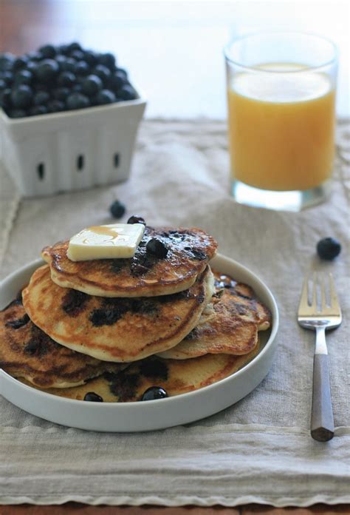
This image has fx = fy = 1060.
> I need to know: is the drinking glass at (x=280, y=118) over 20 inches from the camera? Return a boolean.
true
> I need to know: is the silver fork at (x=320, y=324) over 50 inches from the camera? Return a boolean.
false
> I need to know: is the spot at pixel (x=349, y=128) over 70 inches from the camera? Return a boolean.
false
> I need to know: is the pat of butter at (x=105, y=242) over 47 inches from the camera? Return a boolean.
false
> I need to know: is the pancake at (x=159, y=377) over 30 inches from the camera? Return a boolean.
false
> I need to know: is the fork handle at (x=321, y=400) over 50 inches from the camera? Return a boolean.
false
